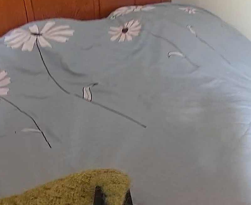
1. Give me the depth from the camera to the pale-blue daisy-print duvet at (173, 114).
18.0 inches.
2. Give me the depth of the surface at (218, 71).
26.6 inches.
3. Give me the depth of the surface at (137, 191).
11.2 inches.
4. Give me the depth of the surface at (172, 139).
15.1 inches.
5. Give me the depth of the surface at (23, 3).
26.2 inches.
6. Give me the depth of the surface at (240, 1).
43.6 inches.
